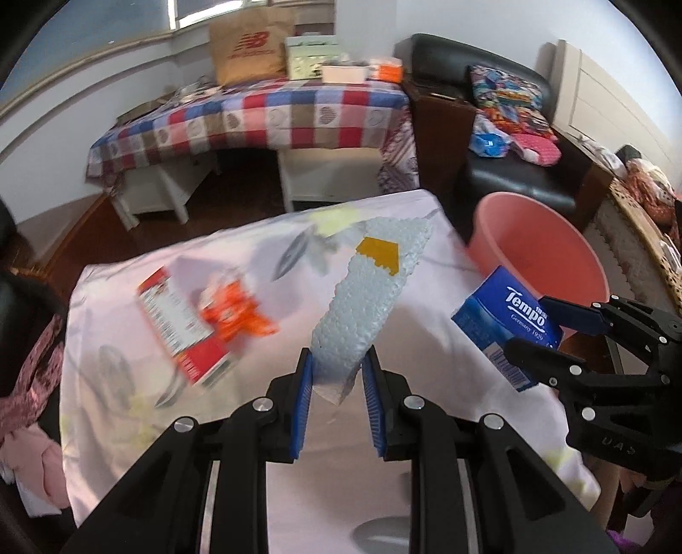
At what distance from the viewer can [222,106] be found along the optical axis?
0.61 m

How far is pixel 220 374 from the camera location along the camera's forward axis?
191mm

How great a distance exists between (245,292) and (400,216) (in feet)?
0.63

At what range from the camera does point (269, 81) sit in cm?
78.3

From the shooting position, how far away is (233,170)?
4.275ft

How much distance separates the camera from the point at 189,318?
200mm

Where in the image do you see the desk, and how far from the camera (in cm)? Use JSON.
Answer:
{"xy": [334, 483], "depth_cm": 15.1}

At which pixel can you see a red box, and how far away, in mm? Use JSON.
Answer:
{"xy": [179, 324], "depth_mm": 196}

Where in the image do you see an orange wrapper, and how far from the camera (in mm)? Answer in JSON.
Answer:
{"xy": [232, 313], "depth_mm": 191}

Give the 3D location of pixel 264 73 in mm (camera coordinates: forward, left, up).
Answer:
(787, 312, 903)

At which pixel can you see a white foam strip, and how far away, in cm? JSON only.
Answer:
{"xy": [367, 307], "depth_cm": 11.5}

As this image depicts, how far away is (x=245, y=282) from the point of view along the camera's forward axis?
25.0 centimetres

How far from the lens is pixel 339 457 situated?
163 millimetres

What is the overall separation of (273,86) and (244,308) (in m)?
0.90

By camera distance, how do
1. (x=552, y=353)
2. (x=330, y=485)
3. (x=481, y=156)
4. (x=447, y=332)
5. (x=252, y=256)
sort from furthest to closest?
(x=481, y=156) > (x=252, y=256) > (x=447, y=332) > (x=330, y=485) > (x=552, y=353)

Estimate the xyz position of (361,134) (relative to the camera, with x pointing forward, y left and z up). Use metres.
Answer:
(0.703, -0.068, 0.477)

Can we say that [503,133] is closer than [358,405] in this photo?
No

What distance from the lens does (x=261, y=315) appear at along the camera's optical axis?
8.38 inches

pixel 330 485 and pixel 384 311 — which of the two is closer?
pixel 384 311

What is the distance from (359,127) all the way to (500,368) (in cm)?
76.7

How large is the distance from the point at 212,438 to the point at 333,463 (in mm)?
130
